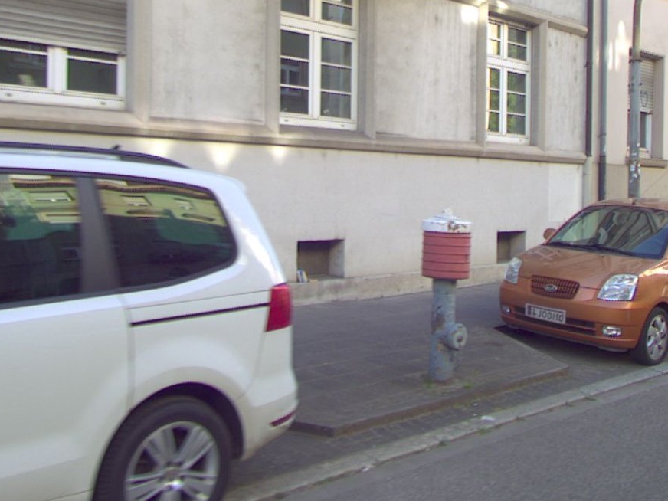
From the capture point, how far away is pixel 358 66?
9589 mm

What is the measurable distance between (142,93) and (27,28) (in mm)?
1191

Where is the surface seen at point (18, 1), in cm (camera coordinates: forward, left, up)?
(670, 286, 217)

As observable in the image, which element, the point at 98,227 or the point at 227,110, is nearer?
the point at 98,227

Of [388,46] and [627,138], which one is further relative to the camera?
[627,138]

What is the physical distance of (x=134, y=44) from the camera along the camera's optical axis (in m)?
7.34

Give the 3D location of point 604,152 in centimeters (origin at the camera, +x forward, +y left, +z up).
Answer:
(1328, -470, 166)

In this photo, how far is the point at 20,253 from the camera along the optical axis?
3.00 m

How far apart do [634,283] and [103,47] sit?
551cm

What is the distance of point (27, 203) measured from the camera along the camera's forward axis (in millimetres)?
3035

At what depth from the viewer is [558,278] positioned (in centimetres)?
742

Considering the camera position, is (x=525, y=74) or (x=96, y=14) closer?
(x=96, y=14)

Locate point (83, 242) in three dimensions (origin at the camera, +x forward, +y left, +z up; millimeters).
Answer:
(3193, 1056, 34)

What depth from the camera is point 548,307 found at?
293 inches

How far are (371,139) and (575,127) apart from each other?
4.91m

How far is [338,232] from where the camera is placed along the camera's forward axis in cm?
935

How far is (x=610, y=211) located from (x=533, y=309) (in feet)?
5.35

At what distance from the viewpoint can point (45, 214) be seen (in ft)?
10.00

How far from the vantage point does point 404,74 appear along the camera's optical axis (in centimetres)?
999

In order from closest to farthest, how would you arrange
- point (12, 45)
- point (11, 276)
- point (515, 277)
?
point (11, 276) < point (12, 45) < point (515, 277)

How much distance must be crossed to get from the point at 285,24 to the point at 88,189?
20.0 ft

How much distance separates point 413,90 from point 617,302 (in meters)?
4.21

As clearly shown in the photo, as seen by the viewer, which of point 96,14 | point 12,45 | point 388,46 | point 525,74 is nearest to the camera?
point 12,45
